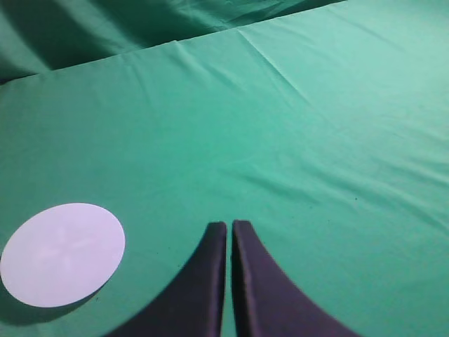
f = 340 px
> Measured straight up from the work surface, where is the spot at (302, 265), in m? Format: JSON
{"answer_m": 0.000}
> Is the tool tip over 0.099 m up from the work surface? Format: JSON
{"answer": true}
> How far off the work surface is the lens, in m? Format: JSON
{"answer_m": 0.320}
